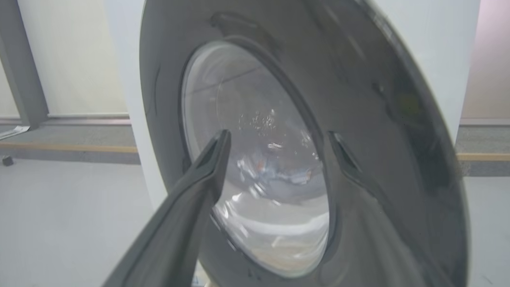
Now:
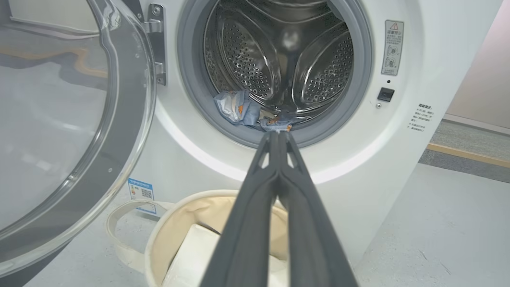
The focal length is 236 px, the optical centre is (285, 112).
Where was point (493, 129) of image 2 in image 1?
out of view
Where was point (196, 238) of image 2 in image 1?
out of view
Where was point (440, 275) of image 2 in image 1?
out of view
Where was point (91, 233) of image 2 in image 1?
out of view
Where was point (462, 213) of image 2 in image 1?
out of view
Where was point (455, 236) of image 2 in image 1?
out of view
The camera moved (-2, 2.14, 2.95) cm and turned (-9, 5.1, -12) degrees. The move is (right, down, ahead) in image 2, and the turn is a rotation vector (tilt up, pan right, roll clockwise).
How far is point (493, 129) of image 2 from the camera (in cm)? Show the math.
Same point in image 1: out of view, so can't triangulate
Estimated depth ~ 131.9 cm
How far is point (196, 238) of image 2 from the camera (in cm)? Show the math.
Same point in image 1: out of view, so can't triangulate
Estimated depth ~ 48.0 cm
